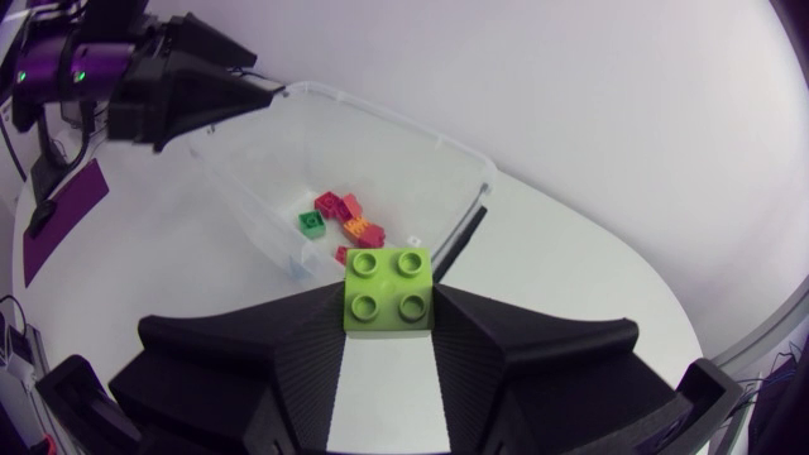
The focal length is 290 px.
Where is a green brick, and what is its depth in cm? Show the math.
Pixel: (388, 273)
Opposite edges: (388, 249), (388, 330)
Apparent size = 330 − 249 = 81 px
Actual size ≈ 2.9 cm
Depth = focal length × actual size / apparent size = 290 × 2.9 / 81 = 10.4 cm
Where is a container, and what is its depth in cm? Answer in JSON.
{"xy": [324, 143], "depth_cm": 38.2}
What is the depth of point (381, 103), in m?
0.64
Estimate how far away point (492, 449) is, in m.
0.04
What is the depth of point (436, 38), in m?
0.47
